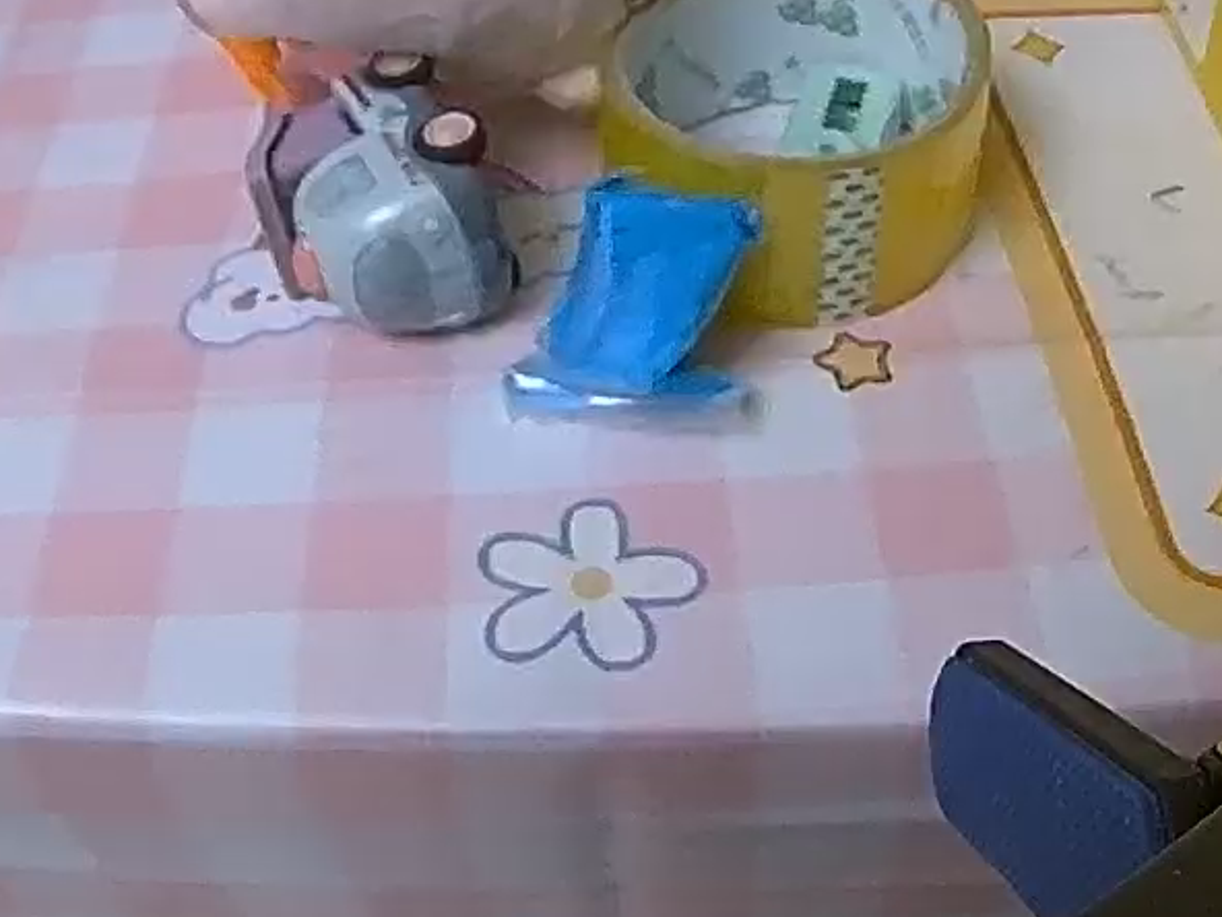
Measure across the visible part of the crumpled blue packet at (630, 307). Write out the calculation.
Physical span ≈ 4.3 cm
Edge pixels: (621, 408), (643, 182)
Apparent span = √((643 - 621)² + (408 - 182)²) = 227 px
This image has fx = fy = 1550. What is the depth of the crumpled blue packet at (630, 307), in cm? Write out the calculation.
Depth = focal length × physical span / apparent span = 1550 × 4.3 / 227 = 29.4 cm
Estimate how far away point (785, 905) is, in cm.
27.0
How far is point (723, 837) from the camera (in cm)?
26.2
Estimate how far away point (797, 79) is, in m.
0.372
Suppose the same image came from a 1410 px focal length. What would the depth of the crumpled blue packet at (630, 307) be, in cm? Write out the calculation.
Depth = focal length × physical span / apparent span = 1410 × 4.3 / 227 = 26.7 cm
